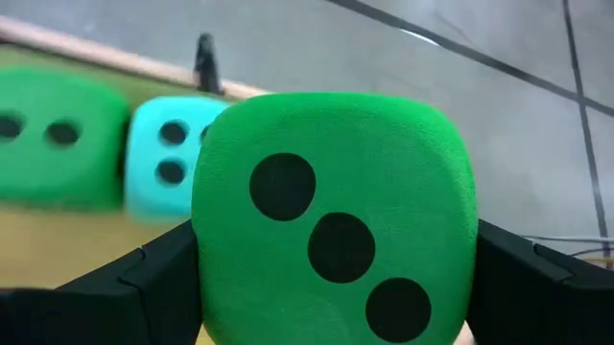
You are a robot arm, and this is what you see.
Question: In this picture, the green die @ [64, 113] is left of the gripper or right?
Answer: For the green die @ [64, 113], it's left.

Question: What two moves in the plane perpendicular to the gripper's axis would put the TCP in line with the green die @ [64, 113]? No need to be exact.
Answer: It's 6 inches left and 1 inch up.

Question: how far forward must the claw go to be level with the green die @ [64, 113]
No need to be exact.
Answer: Close to 3 inches.

